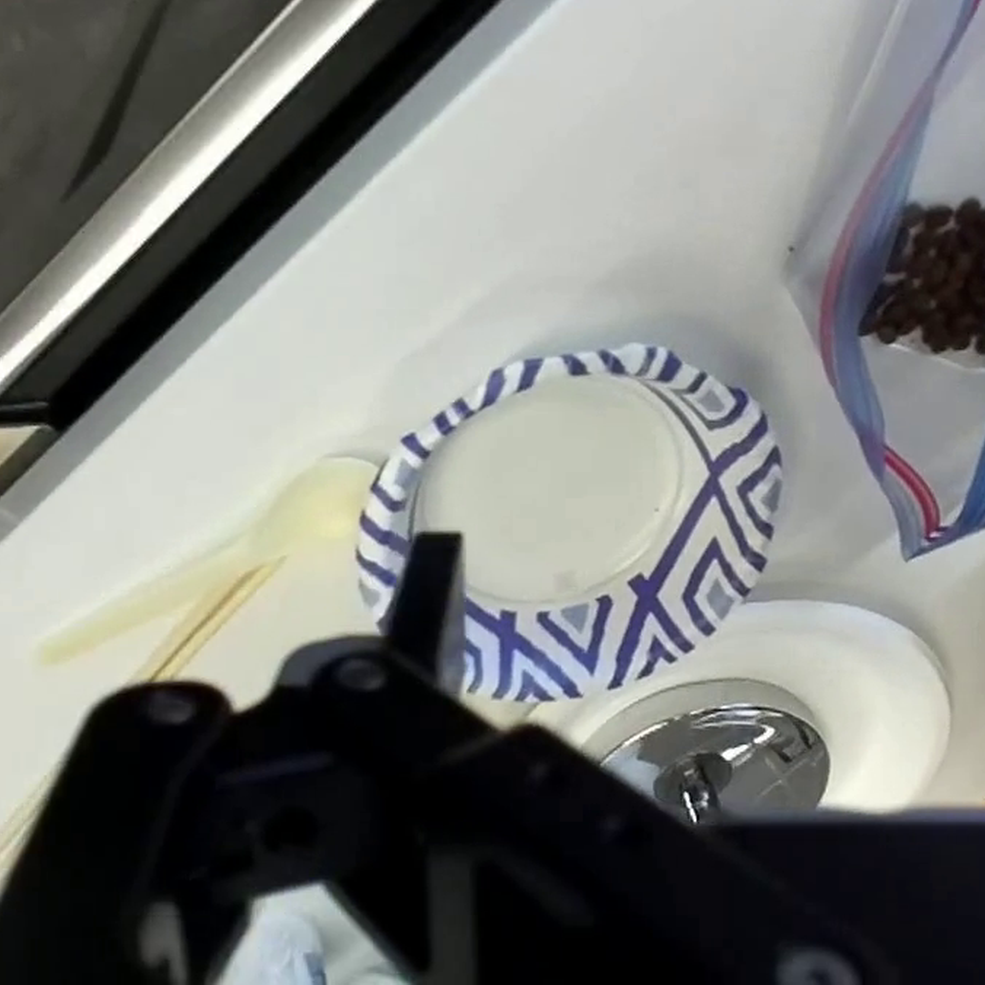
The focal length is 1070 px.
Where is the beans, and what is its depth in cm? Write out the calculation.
Location: (944, 279)
Edges: (931, 351), (948, 205)
Size in pixels = sqrt((948 - 931)**2 + (351 - 205)**2) = 147 px
Physical size ~ 5.4 cm
Depth = focal length * physical size / size in pixels = 1070 * 5.4 / 147 = 39.3 cm
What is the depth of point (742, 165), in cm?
34.0
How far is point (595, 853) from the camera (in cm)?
8.3
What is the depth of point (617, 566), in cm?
41.9
